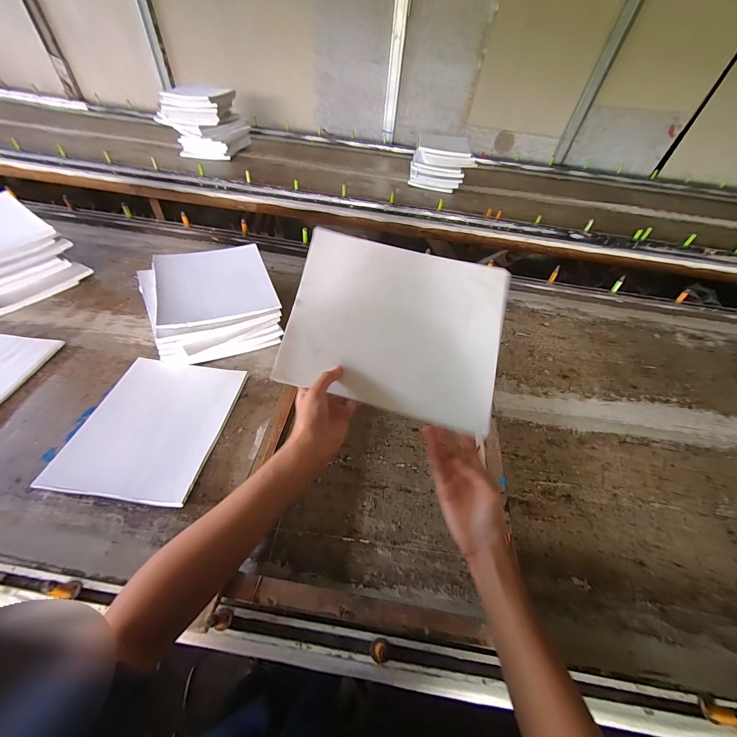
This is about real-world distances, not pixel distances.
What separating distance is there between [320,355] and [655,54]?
2501 mm

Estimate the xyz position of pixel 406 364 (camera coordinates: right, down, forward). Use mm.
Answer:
(49, -6, 403)

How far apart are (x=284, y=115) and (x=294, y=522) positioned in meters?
2.317

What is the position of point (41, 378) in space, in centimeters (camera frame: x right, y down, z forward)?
(-63.8, 1.9, 60.7)

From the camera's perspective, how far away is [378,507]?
0.505m

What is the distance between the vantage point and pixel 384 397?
15.54 inches

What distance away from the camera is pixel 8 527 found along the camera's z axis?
1.458ft

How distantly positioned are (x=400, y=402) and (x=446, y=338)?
10.2cm

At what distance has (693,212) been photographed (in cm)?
148.2

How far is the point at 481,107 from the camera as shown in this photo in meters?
1.874

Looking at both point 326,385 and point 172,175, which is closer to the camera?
point 326,385

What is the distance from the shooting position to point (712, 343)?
0.856 metres

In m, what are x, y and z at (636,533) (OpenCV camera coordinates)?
(0.442, 0.271, 0.513)

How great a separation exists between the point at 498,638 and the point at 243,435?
46.3cm

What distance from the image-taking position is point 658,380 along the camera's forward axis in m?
0.750

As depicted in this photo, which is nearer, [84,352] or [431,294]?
[431,294]

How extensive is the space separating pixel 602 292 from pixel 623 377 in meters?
0.305

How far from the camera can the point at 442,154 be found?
1338 mm

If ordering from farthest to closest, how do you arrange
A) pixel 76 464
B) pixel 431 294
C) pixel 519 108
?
pixel 519 108 > pixel 76 464 > pixel 431 294

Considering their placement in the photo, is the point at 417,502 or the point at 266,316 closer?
the point at 417,502

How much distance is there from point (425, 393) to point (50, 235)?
2.882 feet

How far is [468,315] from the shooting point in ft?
1.312

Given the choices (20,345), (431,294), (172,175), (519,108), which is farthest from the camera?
(519,108)
